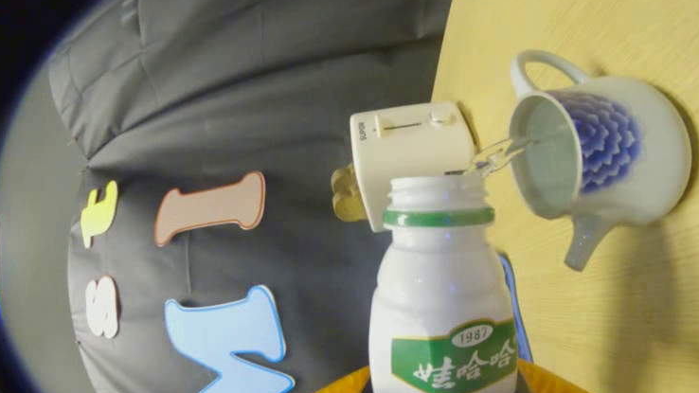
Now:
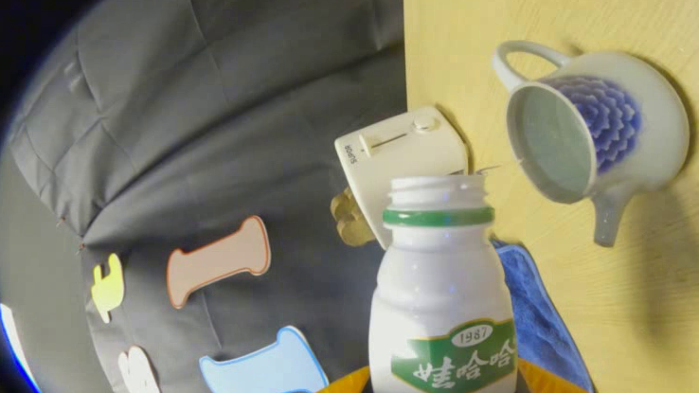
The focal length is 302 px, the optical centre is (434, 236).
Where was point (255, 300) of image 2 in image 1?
[236, 253]
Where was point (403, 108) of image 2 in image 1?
[425, 98]
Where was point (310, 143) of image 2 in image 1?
[327, 113]
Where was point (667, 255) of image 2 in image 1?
[640, 293]
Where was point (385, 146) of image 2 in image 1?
[398, 130]
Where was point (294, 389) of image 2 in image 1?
[249, 349]
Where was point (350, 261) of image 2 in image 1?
[338, 234]
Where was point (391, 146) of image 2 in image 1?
[403, 132]
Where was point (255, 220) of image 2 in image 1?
[257, 175]
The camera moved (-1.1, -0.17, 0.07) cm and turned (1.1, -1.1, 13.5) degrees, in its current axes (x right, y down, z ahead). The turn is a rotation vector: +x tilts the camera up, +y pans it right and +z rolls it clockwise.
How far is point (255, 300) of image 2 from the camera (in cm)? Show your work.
Same point in image 1: (236, 253)
Lens distortion: too large to triangulate
Depth ≈ 54.8 cm
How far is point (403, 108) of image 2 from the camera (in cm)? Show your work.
Same point in image 1: (425, 98)
Lens distortion: too large to triangulate
Depth ≈ 72.9 cm
